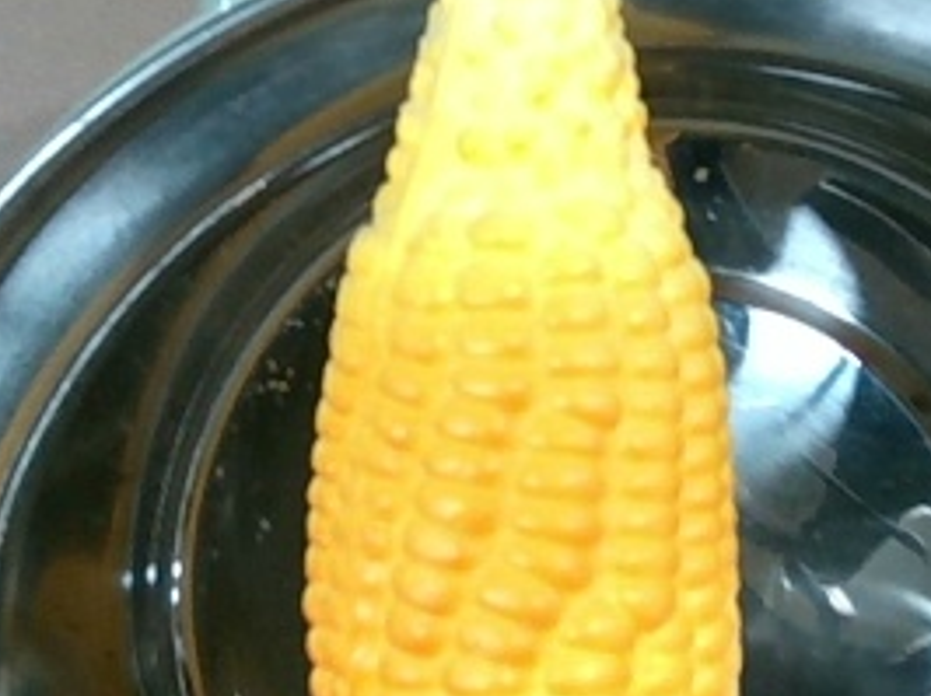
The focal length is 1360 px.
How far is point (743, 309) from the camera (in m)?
0.292
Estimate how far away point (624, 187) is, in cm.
13.2
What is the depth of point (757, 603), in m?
0.295
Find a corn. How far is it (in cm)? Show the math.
Pixel: (519, 540)
Edges: (309, 521), (733, 521)
Size in the image = 733 - 309 = 424 px
True size ≈ 4.2 cm
Depth = focal length × true size / size in the image = 1360 × 4.2 / 424 = 13.5 cm
